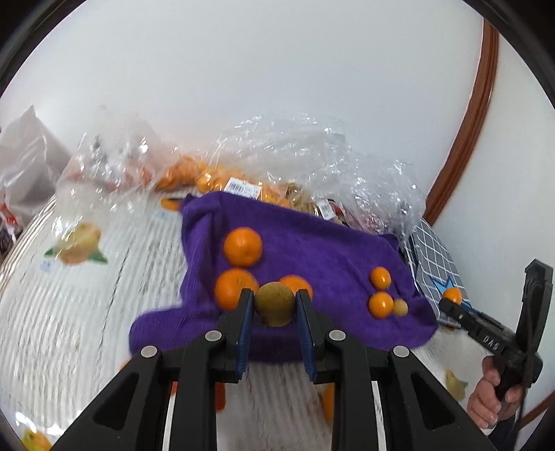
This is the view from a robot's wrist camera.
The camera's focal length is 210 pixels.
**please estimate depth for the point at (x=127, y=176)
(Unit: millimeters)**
223

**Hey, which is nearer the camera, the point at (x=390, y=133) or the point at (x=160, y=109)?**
point at (x=160, y=109)

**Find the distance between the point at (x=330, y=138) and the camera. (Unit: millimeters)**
414

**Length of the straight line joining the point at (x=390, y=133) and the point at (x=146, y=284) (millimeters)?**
598

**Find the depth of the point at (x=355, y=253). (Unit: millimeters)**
355

